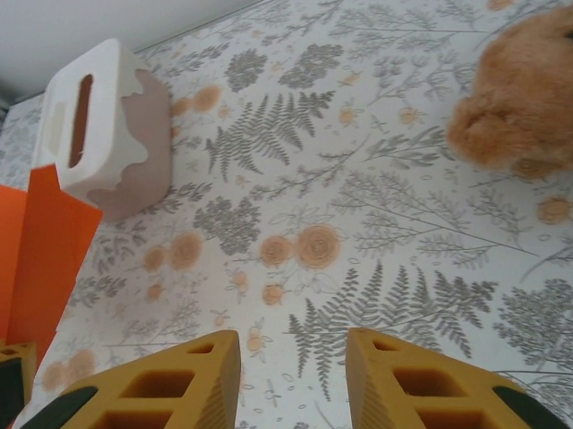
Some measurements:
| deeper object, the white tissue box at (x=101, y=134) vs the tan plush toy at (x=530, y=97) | the white tissue box |
